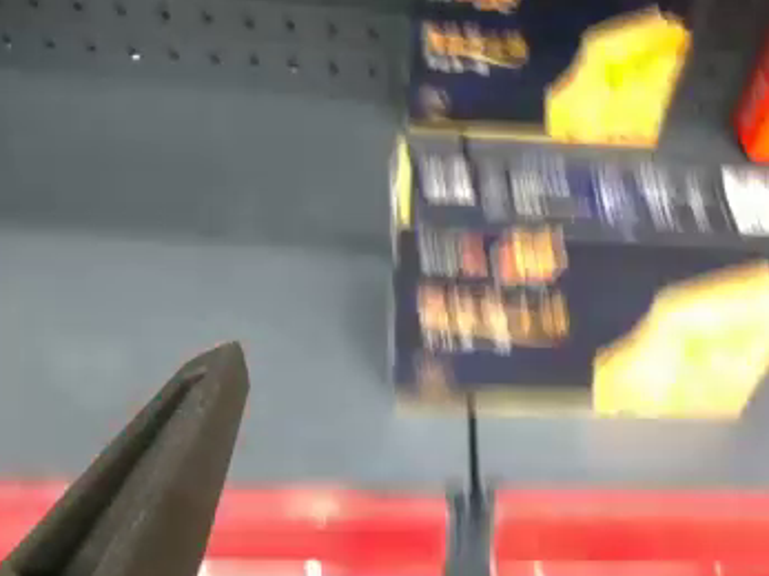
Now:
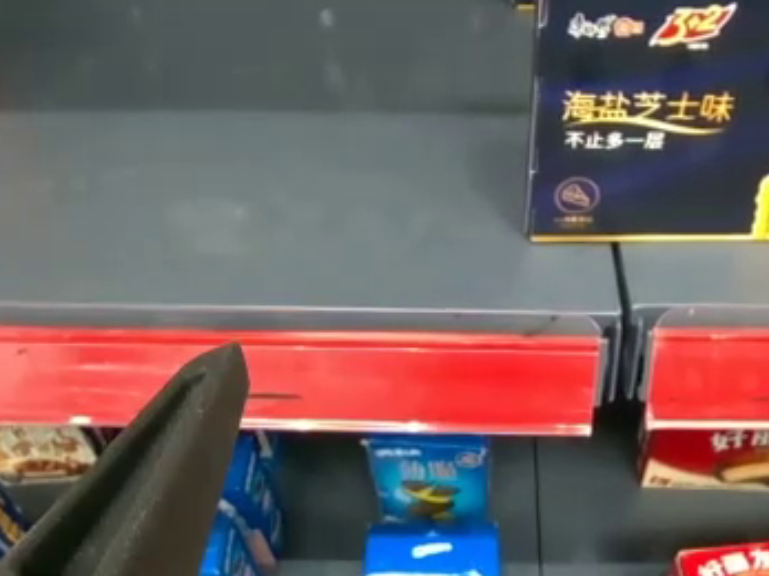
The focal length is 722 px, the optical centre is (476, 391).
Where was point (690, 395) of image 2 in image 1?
[531, 553]
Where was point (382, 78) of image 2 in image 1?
[268, 206]
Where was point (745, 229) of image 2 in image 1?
[588, 401]
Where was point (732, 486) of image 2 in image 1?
hidden
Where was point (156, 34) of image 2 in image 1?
[41, 137]
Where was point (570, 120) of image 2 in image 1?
[426, 323]
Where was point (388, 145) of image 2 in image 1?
[269, 285]
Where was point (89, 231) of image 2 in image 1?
out of view
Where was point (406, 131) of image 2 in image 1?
[287, 270]
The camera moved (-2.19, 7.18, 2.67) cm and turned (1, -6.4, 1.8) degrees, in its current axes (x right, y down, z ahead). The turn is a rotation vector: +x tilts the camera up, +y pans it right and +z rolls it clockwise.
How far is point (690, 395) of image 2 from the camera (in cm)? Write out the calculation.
In image 1: (531, 553)
Lens distortion: small
With the camera's turn undone = (531, 553) rotated by (-1, 6.4, -1.8) degrees = (619, 566)
Disparity in y = 566 - 395 = 171 px
Pixels from centre = 566 - 391 = 175 px
Depth = (focal length * move down - pixels from centre * move ahead) / disparity = (722 * 7.18 - 175 * 2.67) / 171 = (5183.96 - 467.25) / 171 = 4716.71 / 171 = 27.6 cm
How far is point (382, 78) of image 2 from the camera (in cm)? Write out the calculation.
In image 1: (268, 206)
Lens distortion: small
With the camera's turn undone = (268, 206) rotated by (-1, 6.4, -1.8) degrees = (348, 229)
Disparity in y = 229 - 78 = 151 px
Pixels from centre = 229 - 391 = -162 px
Depth = (focal length * move down - pixels from centre * move ahead) / disparity = (722 * 7.18 - (-162) * 2.67) / 151 = (5183.96 - (-432.54)) / 151 = 5616.5 / 151 = 37.2 cm
